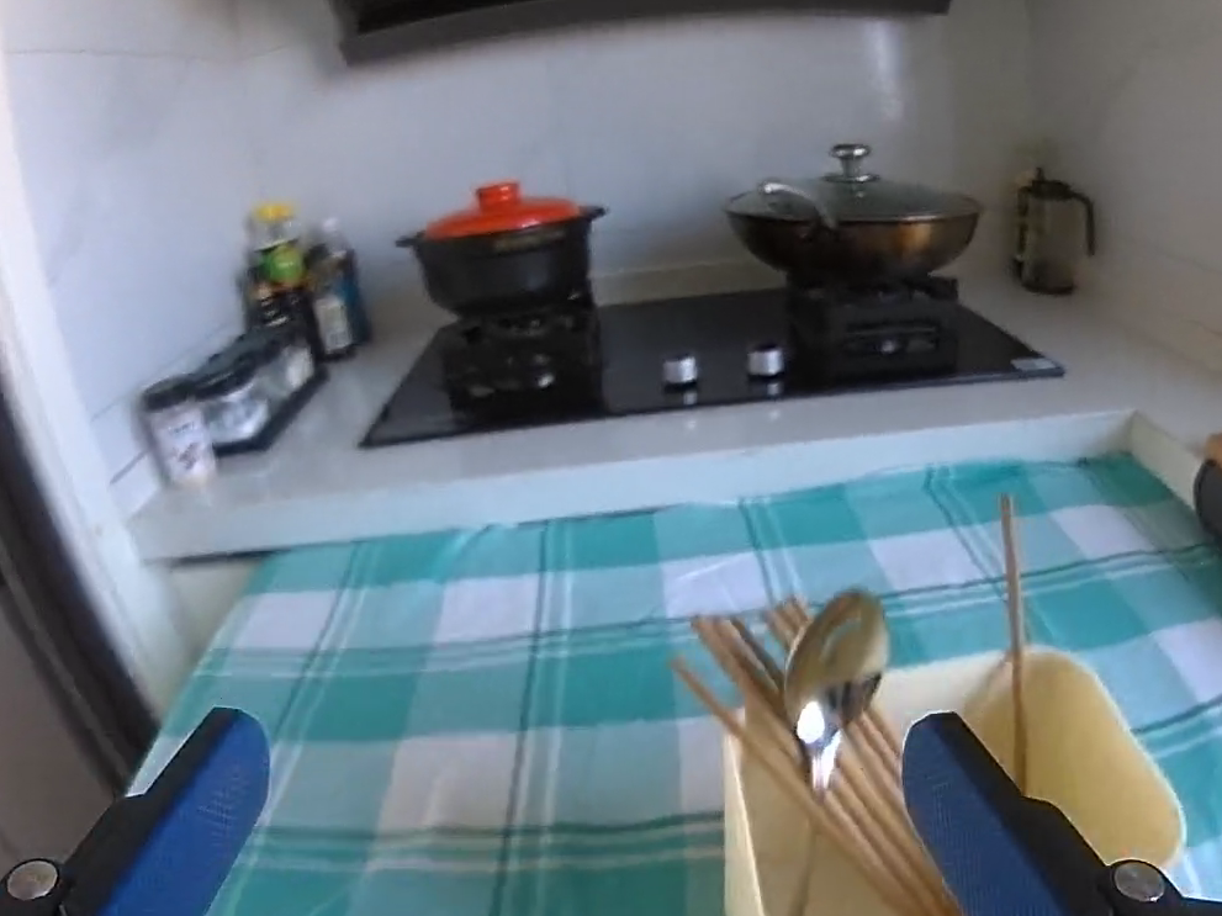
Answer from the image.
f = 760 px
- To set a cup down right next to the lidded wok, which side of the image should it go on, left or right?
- Right
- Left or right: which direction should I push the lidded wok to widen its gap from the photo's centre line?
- Right
